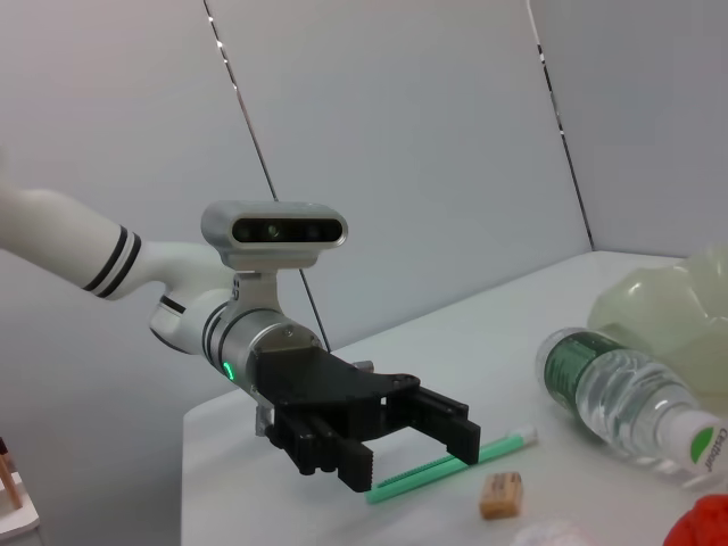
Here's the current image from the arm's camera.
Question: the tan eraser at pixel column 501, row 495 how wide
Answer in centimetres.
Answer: 2.5

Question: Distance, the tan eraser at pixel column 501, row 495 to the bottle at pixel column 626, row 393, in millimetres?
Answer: 97

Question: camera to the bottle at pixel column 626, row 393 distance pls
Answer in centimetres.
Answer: 41.4

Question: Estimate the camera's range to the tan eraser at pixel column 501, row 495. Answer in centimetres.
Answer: 41.8

